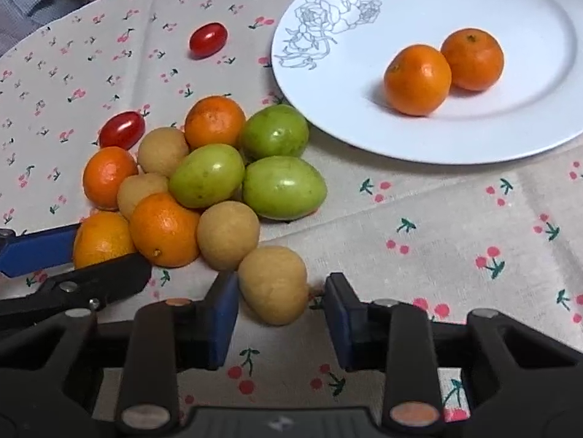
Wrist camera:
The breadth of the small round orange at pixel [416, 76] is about 30 millimetres.
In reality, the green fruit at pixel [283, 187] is 36 millimetres wide.
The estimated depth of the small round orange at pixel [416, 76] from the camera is 193 millimetres.
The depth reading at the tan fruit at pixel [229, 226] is 181 millimetres.
